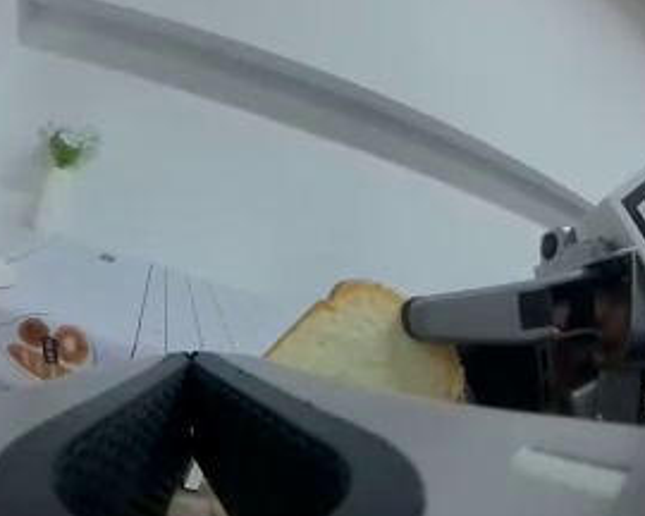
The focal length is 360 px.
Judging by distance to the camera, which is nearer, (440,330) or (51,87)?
(440,330)

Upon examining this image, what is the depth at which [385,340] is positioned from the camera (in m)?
0.212

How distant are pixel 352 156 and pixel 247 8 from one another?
23.52 inches

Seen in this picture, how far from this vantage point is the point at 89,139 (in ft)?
2.758

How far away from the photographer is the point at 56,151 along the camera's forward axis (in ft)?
2.553

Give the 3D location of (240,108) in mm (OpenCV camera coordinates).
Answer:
(-243, -471, 1056)

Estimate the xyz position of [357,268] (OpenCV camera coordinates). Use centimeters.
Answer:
(12.1, 3.8, 131.6)

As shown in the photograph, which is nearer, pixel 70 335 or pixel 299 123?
pixel 70 335

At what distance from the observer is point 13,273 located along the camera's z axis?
1.640ft

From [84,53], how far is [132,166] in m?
0.407

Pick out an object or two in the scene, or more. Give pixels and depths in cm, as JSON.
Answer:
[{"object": "bread slice", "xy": [366, 342], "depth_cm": 20.9}]

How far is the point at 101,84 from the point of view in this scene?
866 millimetres

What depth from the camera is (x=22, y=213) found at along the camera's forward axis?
840 millimetres

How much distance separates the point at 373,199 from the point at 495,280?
706 millimetres

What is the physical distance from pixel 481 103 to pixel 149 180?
118.1 centimetres

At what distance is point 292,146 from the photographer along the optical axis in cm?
114.7

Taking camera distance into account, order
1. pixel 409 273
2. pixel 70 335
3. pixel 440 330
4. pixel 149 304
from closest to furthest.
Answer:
pixel 440 330
pixel 70 335
pixel 149 304
pixel 409 273

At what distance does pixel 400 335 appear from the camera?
0.213 meters
